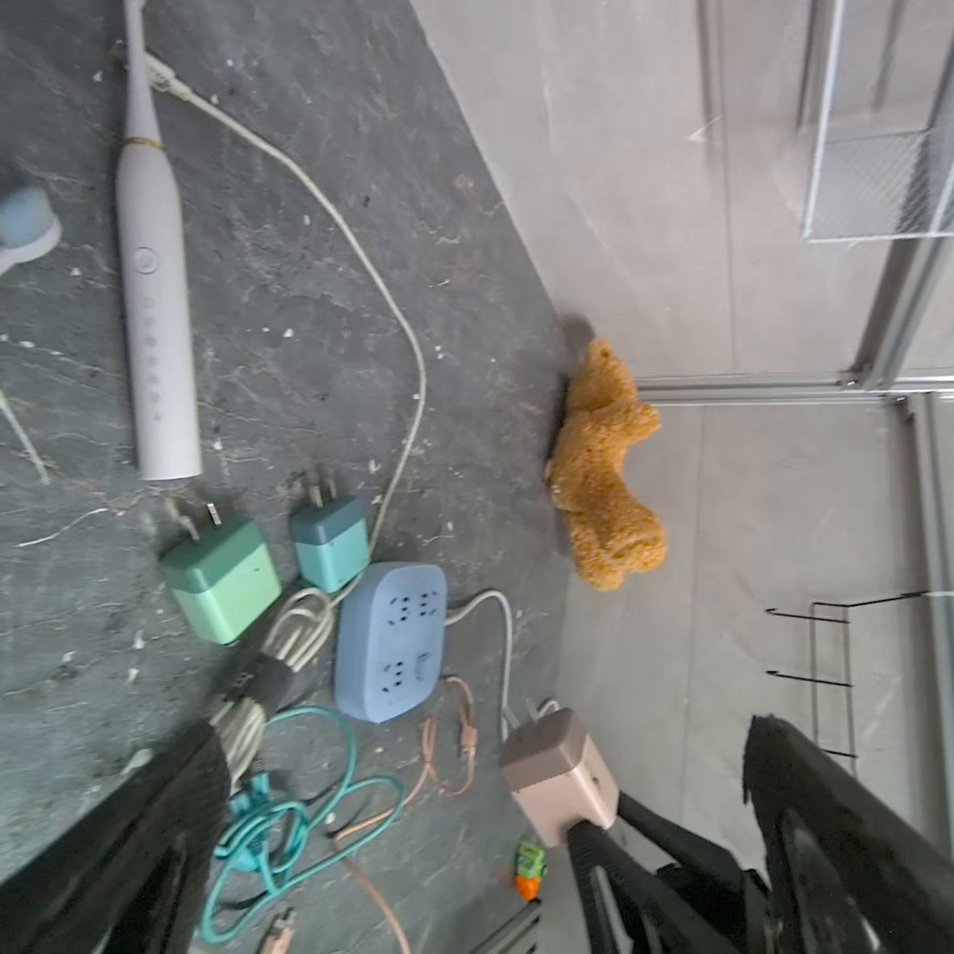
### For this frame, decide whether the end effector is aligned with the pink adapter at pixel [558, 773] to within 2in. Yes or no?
no

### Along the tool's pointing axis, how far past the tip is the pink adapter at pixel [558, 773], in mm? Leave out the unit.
91

